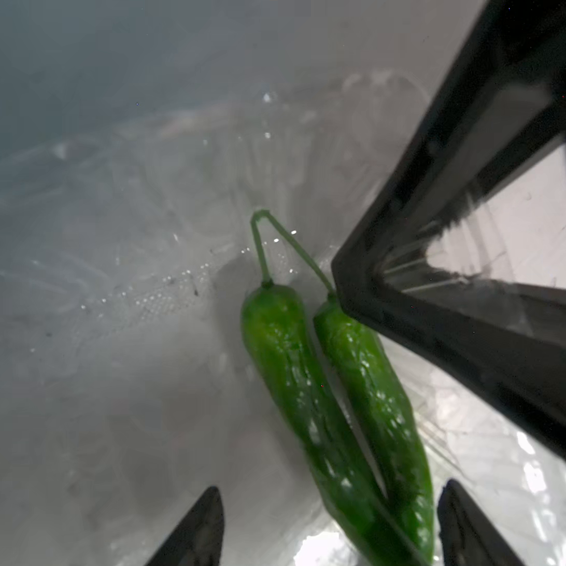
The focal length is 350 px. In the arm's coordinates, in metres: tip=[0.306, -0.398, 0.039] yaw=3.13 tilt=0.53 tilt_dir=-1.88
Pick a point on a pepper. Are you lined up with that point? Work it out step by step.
Pepper: at (273, 318)
Going straight down, the gripper lands at: (325, 499)
Gap right in the picture ≈ -0.014 m
Gap up in the picture ≈ 0.047 m
Picture right, in the arm's axes = (cos(yaw), sin(yaw)) = (cos(3.13), sin(3.13)) = (-1.000, 0.012)
Picture up, in the arm's axes = (-sin(yaw), cos(yaw)) = (-0.012, -1.000)
Move = gap right × picture right + gap up × picture up = -0.014 × (-1.000, 0.012) + 0.047 × (-0.012, -1.000) = (0.013, -0.047) m
Target = tip + move = (0.306, -0.398) + (0.013, -0.047) = (0.319, -0.445) m
Distance to move = √(0.013² + (-0.047)²) = 0.049 m
Lined up (within 0.02 m)? 0.049 ≥ 0.02, so no
